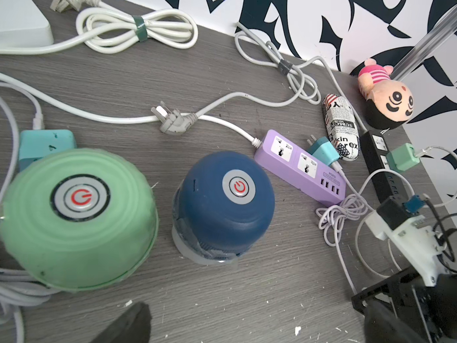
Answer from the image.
Scanning the image like a line of English text, which would you come to first, the mint green grinder at x=76, y=220 or the navy grinder at x=223, y=206? The mint green grinder
Would pulling the navy grinder at x=223, y=206 toward the mint green grinder at x=76, y=220 mean dragging it to the right in the image? No
